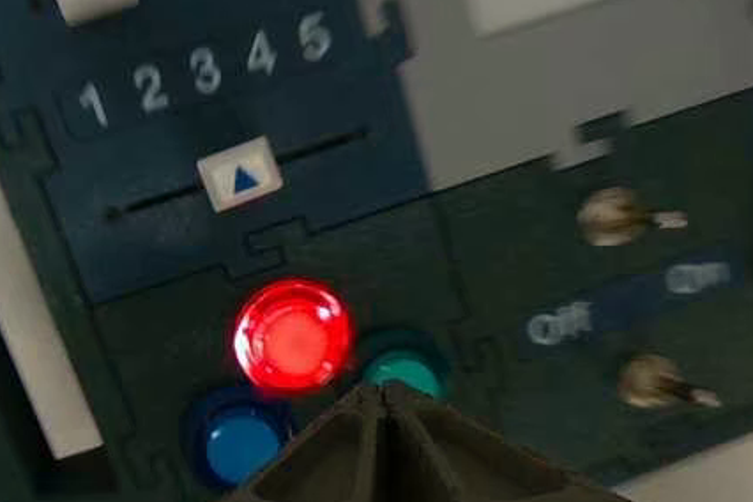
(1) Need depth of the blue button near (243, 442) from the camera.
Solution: It's 209mm away.
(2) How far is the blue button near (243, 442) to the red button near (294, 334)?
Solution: Roughly 33mm.
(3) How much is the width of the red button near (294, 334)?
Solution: That'd be about 32mm.
